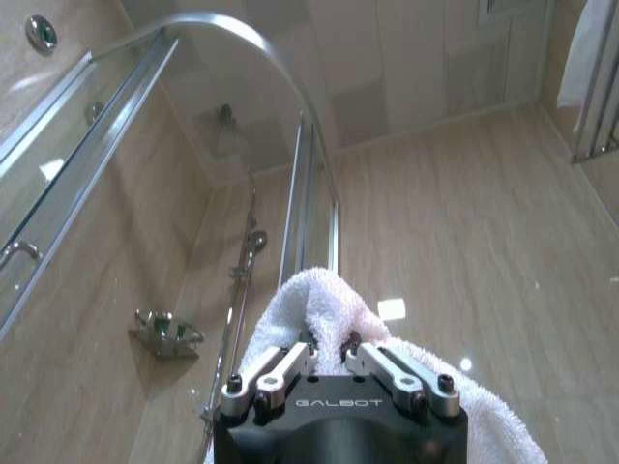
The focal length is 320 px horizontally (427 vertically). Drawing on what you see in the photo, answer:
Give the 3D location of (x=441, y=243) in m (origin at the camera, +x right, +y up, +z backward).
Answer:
(0.575, -0.024, -1.394)

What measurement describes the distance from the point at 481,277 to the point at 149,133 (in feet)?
5.416

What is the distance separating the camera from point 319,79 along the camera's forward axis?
5.505 ft

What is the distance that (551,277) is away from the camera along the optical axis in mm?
1174

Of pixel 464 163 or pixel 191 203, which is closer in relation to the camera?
pixel 464 163

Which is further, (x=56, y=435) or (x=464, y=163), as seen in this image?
(x=464, y=163)

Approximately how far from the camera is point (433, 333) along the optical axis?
3.922ft

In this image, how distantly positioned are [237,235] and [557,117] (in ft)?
5.579

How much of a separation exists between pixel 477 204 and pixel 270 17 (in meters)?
1.188

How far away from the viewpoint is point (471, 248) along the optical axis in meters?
1.334

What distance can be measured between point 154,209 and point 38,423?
2.719ft

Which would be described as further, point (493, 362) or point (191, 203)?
point (191, 203)

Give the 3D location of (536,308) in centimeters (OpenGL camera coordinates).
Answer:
(81.6, -20.0, -113.3)

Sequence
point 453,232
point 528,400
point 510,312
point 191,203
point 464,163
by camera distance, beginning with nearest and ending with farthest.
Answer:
point 528,400, point 510,312, point 453,232, point 464,163, point 191,203

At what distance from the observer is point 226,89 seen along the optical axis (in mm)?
1663

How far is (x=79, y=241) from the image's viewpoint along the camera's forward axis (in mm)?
1156

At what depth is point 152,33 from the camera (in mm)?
1137

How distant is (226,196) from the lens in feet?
6.671

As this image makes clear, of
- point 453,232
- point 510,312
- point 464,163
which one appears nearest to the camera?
point 510,312

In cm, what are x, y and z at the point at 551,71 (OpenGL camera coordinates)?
(115.6, 59.6, -150.4)

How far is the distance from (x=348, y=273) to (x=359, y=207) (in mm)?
322

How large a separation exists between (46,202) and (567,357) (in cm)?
148.7

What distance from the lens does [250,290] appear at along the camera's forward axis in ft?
5.148
